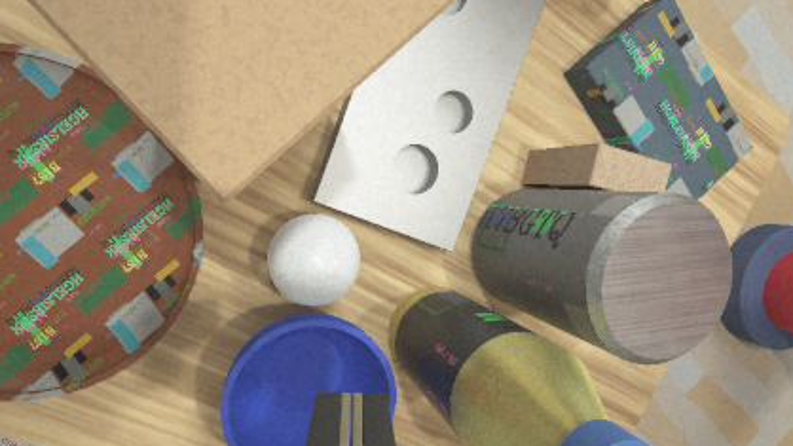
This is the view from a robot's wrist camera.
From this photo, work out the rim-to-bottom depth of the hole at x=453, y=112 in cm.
1.1
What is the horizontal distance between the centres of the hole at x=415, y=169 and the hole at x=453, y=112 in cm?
3.8
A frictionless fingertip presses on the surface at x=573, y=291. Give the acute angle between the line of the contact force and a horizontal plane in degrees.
0
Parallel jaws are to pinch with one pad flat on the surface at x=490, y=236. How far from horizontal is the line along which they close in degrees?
0
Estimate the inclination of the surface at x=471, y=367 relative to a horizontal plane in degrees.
90
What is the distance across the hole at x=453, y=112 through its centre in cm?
2.3
